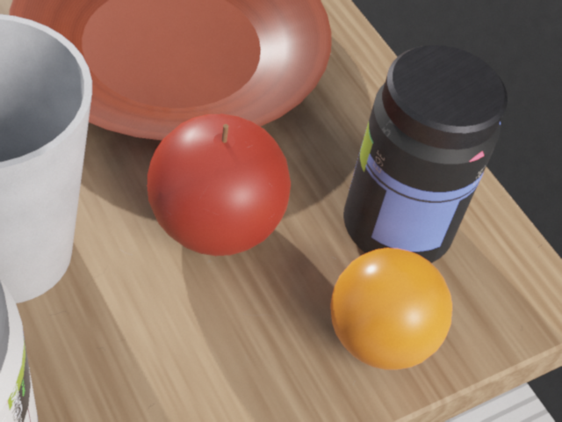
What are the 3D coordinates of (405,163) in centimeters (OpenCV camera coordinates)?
(5.7, -2.2, 43.9)

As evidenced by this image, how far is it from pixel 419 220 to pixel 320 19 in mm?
176

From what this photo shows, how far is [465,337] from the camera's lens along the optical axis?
0.48 meters

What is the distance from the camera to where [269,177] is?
0.46m

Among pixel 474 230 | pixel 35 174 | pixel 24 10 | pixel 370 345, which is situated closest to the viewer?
pixel 35 174

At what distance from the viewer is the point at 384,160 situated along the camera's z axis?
17.65 inches

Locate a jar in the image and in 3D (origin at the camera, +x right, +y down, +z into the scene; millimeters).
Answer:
(424, 151), at (64, -27, 432)

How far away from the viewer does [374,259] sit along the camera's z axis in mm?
440

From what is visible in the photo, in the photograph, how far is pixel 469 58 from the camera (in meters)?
0.45

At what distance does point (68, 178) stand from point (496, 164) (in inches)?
32.81

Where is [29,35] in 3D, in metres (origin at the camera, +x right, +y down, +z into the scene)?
(-0.110, -0.076, 0.420)

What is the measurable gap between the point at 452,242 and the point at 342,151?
0.08 metres

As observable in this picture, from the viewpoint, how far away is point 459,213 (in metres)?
0.47

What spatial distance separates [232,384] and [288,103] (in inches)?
6.65

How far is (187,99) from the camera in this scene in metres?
0.55

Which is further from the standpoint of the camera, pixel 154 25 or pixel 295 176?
pixel 154 25

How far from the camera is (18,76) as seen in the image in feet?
1.44

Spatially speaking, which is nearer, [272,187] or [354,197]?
[272,187]
